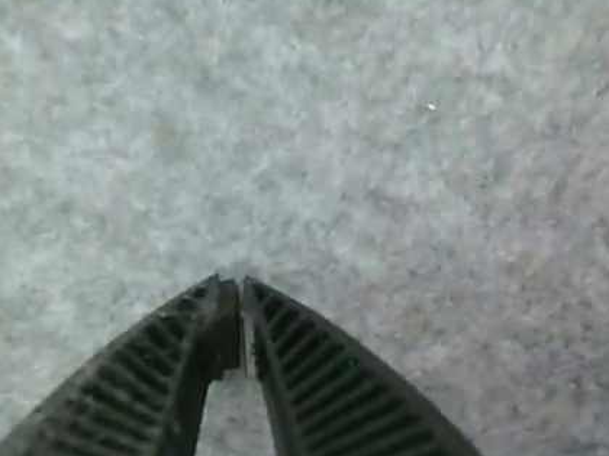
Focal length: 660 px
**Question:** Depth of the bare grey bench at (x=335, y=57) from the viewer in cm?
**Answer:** Maybe 11.7 centimeters.

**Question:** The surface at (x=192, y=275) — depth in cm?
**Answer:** Roughly 12.2 centimeters.

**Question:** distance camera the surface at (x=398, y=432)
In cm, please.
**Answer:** Roughly 9.2 centimeters.

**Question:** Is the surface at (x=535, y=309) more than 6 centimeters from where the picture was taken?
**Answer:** yes

